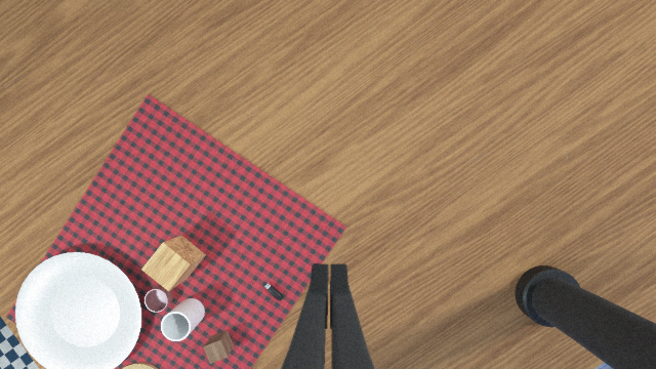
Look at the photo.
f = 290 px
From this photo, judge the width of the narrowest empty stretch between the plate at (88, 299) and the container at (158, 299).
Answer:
About 1 cm.
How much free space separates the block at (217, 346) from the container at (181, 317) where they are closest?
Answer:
About 3 cm.
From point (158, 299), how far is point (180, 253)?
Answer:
About 11 cm.
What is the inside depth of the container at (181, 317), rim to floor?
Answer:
About 4 cm.
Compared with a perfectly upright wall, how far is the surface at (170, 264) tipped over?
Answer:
About 90 deg.
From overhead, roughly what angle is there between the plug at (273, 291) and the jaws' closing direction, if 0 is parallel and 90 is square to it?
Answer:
About 42 deg.
